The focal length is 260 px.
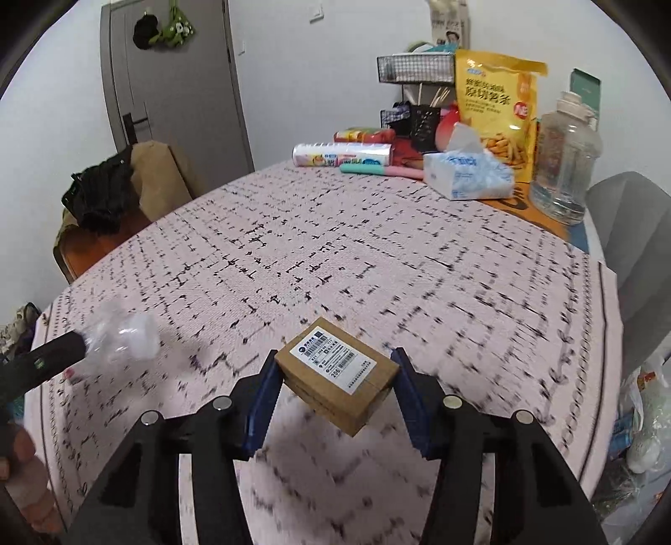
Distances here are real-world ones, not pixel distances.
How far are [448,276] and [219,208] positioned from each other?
0.365m

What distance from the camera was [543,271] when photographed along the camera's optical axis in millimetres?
216

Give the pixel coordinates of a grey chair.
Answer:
[629, 222]

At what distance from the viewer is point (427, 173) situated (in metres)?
0.371

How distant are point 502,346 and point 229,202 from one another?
438mm

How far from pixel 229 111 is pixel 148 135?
1.925 feet

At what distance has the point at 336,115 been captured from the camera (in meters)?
0.971

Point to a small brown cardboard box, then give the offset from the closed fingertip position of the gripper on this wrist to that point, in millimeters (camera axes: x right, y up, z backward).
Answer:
(338, 371), offset (0, 3, 29)

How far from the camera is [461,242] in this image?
0.261 metres

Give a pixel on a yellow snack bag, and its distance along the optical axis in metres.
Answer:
(499, 97), 0.328 metres

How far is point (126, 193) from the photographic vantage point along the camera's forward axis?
0.509 metres

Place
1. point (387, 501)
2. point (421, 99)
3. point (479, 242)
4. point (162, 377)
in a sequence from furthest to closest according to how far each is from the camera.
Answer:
point (421, 99), point (479, 242), point (162, 377), point (387, 501)

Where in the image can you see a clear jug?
[564,164]

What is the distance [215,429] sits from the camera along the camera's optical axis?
62 mm

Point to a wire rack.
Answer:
(415,69)

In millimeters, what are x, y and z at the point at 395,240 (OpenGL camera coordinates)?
(65, 51, -271)

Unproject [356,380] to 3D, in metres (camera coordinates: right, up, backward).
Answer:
(0.008, -0.037, -0.097)

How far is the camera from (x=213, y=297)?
22.7 centimetres

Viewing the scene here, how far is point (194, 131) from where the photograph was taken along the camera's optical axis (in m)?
1.254

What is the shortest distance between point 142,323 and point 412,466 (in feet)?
0.633

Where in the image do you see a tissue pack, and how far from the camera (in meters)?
[470,174], 0.308 meters

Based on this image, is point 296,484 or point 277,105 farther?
point 277,105

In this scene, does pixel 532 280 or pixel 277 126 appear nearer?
pixel 532 280
